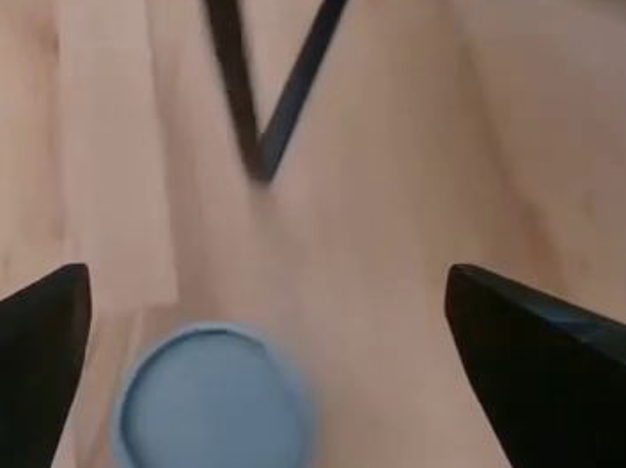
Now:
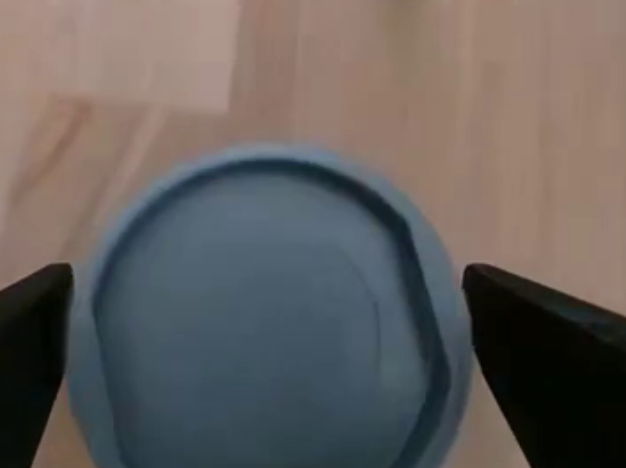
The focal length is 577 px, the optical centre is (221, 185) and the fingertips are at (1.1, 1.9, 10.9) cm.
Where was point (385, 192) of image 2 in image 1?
[273, 350]
